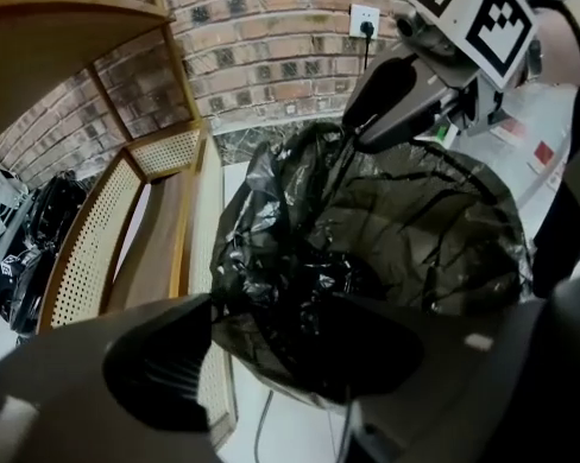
| viewer distance to pixel (243, 147) (millimetres) | 524 |
| which nearer pixel (270, 139) or pixel (309, 43) | pixel (309, 43) |
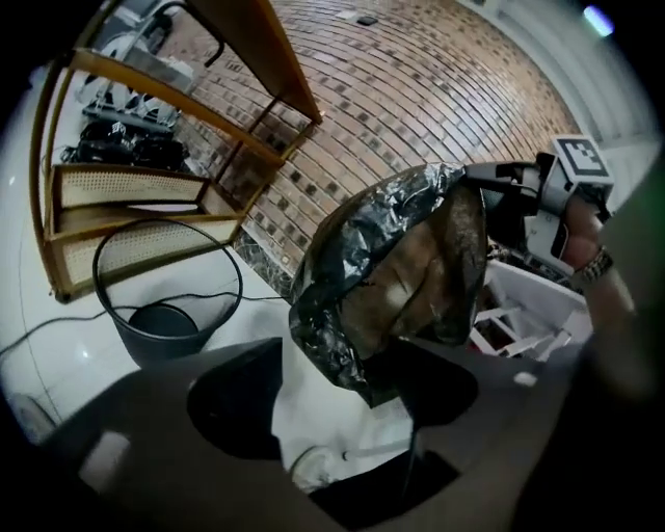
| viewer distance to pixel (244, 153) (millimetres) | 569 |
| which nearer pixel (259, 225) or pixel (215, 345) | pixel (215, 345) |
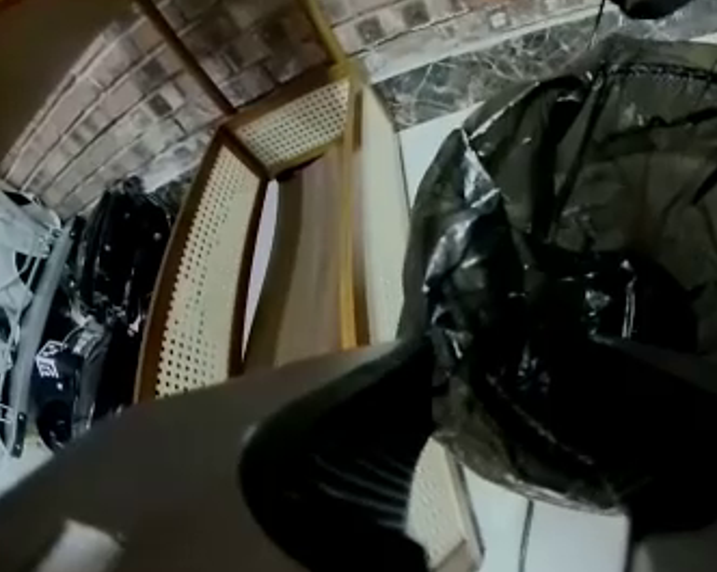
| viewer distance to pixel (290, 251) (millimetres) | 580 |
| which nearer pixel (238, 232) or pixel (357, 55) | pixel (357, 55) |
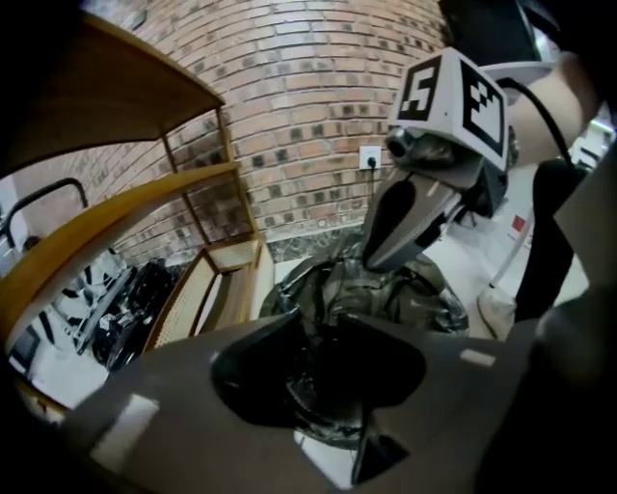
| viewer distance to pixel (295, 168) (millimetres) | 488 |
| which nearer pixel (183, 175) or pixel (362, 162) | pixel (183, 175) |
